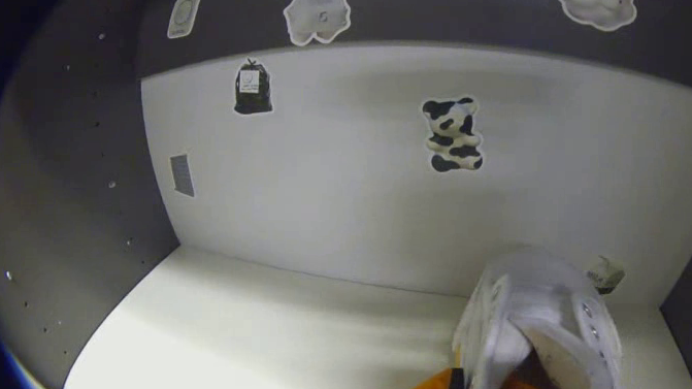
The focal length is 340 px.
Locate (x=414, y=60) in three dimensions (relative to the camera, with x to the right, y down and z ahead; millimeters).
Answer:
(32, -86, 170)

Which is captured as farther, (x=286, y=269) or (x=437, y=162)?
(x=286, y=269)

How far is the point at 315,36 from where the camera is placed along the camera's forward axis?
0.184m

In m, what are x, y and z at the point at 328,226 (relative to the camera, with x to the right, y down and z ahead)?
(-0.014, 0.027, 0.252)

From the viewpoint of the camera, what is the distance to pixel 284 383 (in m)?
0.183

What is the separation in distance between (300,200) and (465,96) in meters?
0.144

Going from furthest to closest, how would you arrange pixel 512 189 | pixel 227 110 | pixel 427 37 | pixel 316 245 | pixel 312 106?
pixel 316 245
pixel 227 110
pixel 312 106
pixel 512 189
pixel 427 37

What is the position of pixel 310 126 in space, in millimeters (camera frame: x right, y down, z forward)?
(-25, -50, 216)

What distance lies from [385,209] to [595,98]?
0.157 m

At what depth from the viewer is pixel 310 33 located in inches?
7.26

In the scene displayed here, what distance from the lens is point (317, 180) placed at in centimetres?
23.4

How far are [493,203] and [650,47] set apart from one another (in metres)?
0.150

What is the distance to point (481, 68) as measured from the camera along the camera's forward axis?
15.7cm

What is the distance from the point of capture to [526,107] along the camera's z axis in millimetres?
156

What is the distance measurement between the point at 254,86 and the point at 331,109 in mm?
65

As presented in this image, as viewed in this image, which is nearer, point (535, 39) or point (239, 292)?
point (535, 39)

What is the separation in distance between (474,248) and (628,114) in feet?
0.474

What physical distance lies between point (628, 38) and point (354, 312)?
277 mm

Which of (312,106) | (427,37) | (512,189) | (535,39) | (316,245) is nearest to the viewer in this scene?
(535,39)

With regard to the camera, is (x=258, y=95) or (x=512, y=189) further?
(x=258, y=95)

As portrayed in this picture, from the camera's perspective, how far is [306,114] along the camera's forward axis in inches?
8.35

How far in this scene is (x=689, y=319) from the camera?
0.401 feet

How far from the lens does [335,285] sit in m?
0.272
